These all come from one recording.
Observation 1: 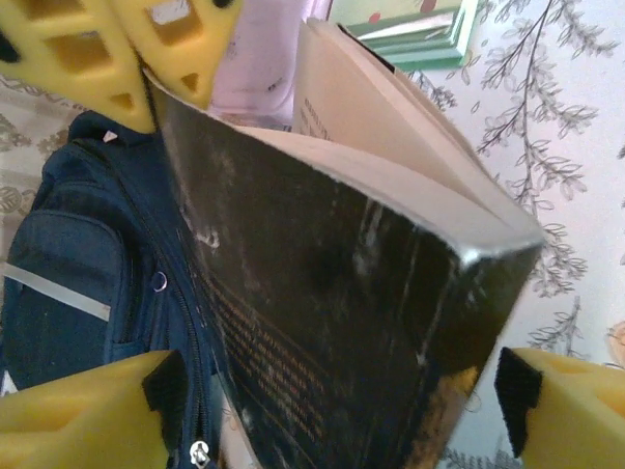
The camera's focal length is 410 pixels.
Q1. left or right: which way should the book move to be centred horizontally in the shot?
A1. left

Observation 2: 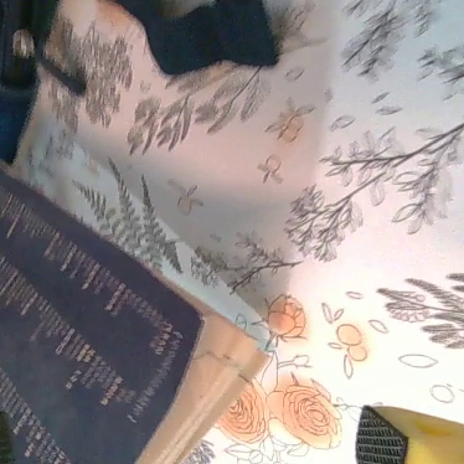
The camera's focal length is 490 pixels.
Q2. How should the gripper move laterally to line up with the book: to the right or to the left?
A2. left

